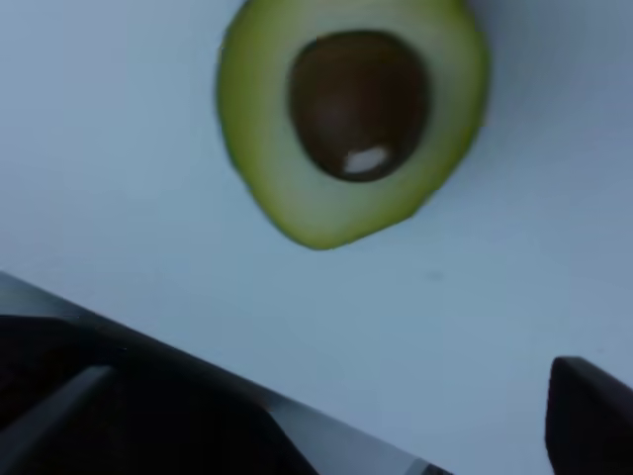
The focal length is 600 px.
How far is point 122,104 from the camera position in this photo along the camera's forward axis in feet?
0.668

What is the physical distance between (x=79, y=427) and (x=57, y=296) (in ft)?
0.599

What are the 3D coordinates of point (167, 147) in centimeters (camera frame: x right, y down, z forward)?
(-5.2, -3.1, 21.0)

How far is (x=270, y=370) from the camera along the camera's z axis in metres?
0.262

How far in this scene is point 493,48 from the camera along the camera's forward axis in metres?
0.173

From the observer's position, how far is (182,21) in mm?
184

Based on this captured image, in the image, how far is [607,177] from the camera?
188 millimetres

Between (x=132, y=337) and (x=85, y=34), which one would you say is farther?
(x=132, y=337)

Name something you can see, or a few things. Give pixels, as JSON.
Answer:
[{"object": "halved avocado", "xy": [351, 119]}]

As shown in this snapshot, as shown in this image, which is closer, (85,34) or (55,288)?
(85,34)

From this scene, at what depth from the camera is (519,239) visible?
0.673 feet

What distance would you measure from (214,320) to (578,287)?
141 millimetres

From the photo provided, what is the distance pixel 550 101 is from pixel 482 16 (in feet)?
0.108

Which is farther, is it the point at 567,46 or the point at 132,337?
the point at 132,337

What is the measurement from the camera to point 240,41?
0.141 m

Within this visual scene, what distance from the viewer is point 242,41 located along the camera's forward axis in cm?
14.1

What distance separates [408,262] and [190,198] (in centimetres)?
8.3

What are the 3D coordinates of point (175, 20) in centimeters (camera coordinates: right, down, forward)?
(-4.3, -6.6, 18.4)
